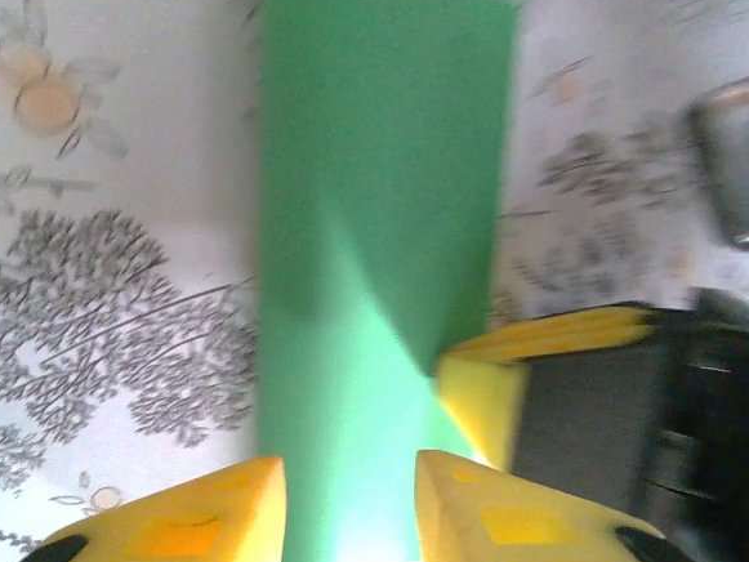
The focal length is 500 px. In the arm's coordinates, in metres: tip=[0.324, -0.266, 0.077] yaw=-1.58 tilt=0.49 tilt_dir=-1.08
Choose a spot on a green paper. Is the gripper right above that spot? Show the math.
Green paper: pixel (386, 74)
Going straight down, the gripper lands at: (260, 371)
Error right in the picture: about 0.040 m
Error up in the picture: about 0.083 m
Picture right, in the arm's axes = (cos(yaw), sin(yaw)) = (cos(-1.58), sin(-1.58)) = (-0.009, -1.000)
Picture up, in the arm's axes = (-sin(yaw), cos(yaw)) = (1.000, -0.009)
Move = error right * picture right + error up * picture up = 0.040 * (-0.009, -1.000) + 0.083 * (1.000, -0.009) = (0.083, -0.041) m
Goal = tip + move = (0.324, -0.266) + (0.083, -0.041) = (0.407, -0.307) m
Distance to move = sqrt(0.083^2 + (-0.041)^2) = 0.093 m
Lined up (within 0.02 m)? 0.093 >= 0.02, so no
